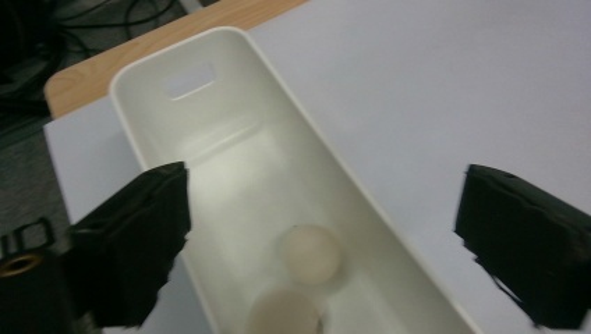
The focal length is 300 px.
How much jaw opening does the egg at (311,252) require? I'd say 44 millimeters.
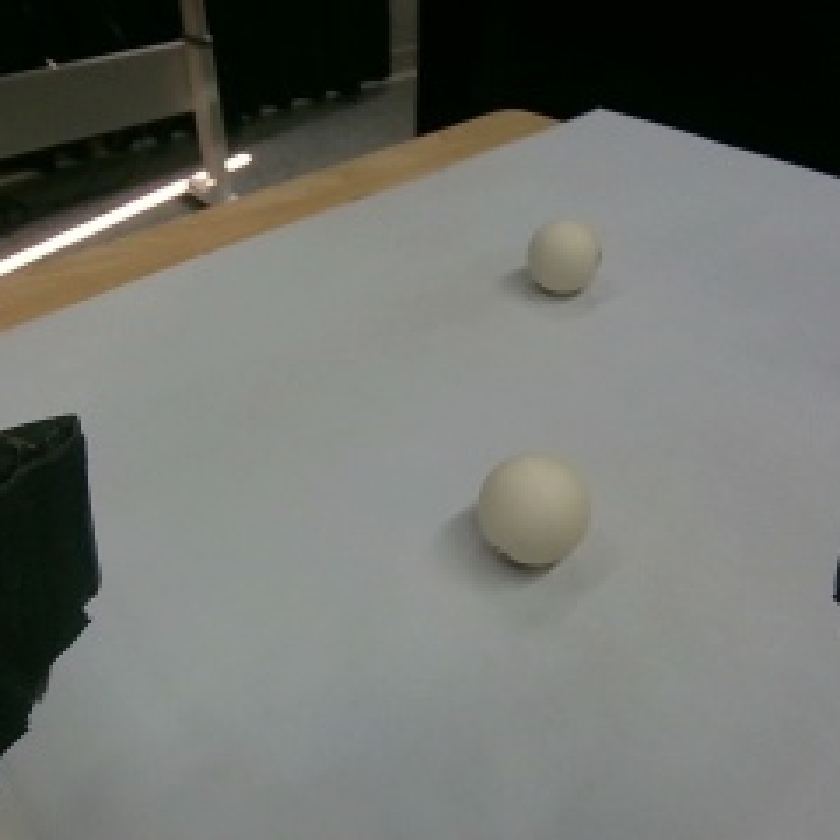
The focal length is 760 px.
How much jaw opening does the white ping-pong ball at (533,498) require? I'd say 39 millimeters.
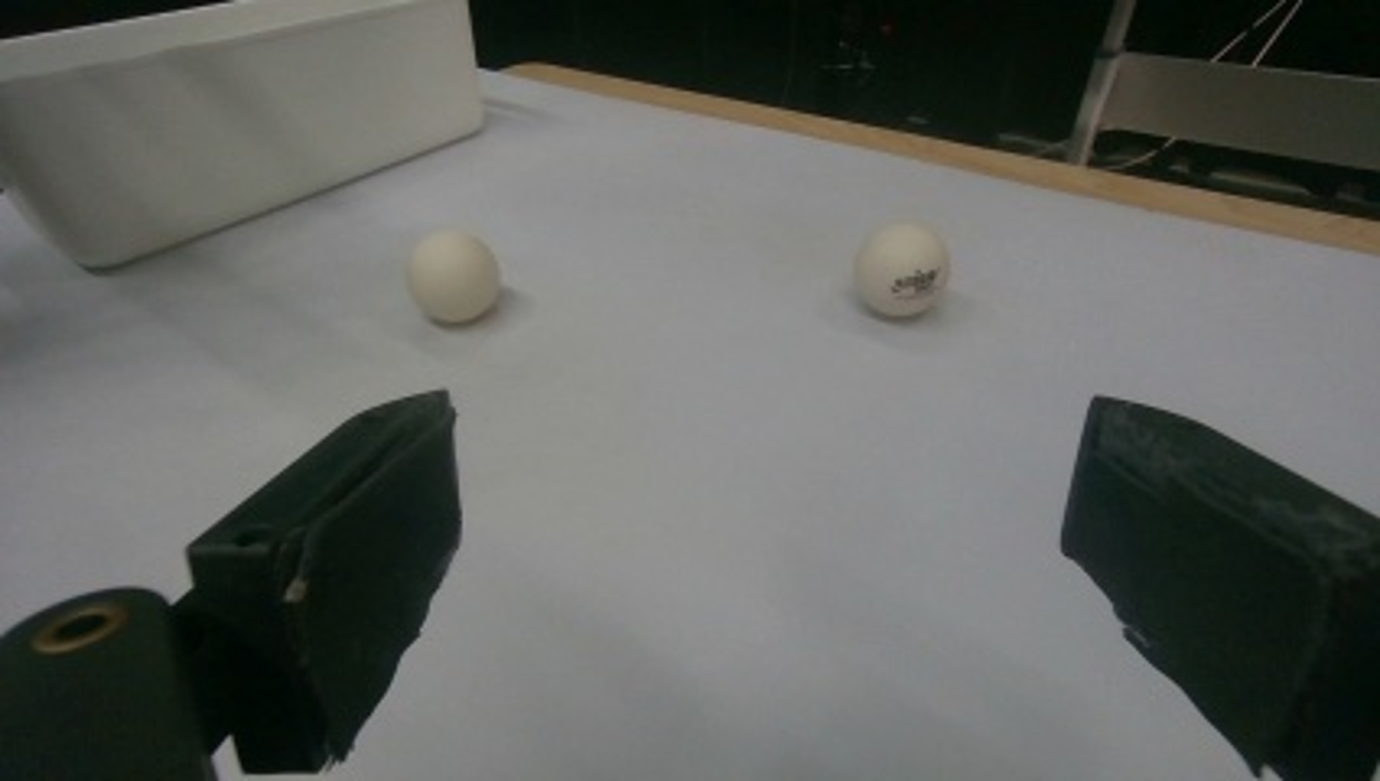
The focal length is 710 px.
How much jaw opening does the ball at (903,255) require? I'd say 39 millimeters.
